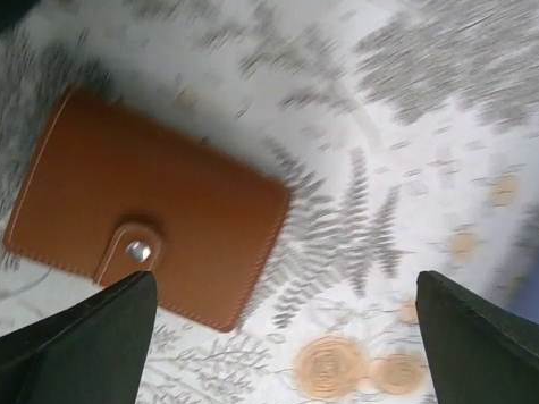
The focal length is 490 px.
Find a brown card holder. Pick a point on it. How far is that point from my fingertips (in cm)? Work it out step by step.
Where the fingertips would meet: pixel (288, 275), depth ≈ 14.9 cm
Brown card holder: pixel (137, 202), depth ≈ 20.1 cm
Ahead = object depth − fingertip depth = 20.1 − 14.9 = 5.2 cm
Right of the fingertips ≈ -6.3 cm
Down from the fingertips ≈ -2.3 cm
Total distance = √(ahead² + right² + down²) = √(5.2² + (-6.3)² + (-2.3)²) = 8.5 cm
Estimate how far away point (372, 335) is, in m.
0.264
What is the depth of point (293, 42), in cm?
21.6
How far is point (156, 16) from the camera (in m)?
0.206
